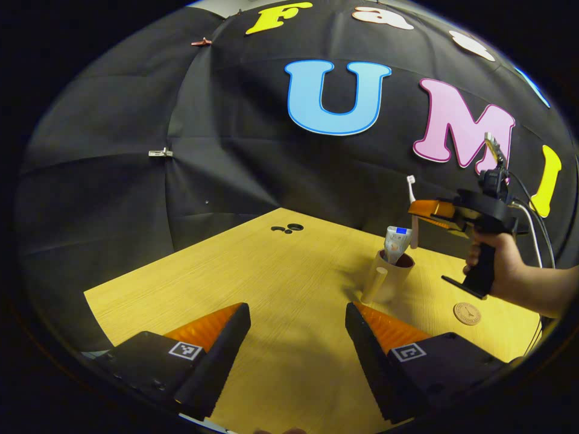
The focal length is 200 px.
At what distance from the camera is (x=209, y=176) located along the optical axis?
2.275 ft

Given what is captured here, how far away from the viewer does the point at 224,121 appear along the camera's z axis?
626mm

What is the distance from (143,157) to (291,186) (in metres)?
0.55

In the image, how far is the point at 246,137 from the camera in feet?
2.13

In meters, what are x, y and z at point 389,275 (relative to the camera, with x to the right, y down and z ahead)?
(0.174, 0.115, 0.289)

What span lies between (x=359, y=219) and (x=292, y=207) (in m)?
0.26

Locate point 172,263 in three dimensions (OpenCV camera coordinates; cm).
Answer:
(-25.8, 11.4, 35.8)

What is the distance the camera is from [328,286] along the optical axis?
358 mm

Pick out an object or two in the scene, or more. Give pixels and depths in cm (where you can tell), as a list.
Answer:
- round brown coaster [467,313]
- wooden desktop [253,271]: 38.0 cm
- beige cup [386,283]: 29.4 cm
- metal clip [159,153]: 53.5 cm
- white toothbrush [411,181]
- toothpaste tube [397,239]: 30.4 cm

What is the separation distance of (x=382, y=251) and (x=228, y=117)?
0.71 meters

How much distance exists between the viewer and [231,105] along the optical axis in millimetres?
592

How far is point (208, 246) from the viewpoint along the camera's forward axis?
0.45m

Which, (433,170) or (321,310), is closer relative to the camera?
(321,310)

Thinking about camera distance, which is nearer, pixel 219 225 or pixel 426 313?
pixel 426 313

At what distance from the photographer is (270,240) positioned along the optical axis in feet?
1.69

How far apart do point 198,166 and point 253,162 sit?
212 millimetres

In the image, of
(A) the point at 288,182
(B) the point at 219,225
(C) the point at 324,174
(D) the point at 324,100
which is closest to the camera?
(D) the point at 324,100

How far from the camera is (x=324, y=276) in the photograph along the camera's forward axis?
0.39 m
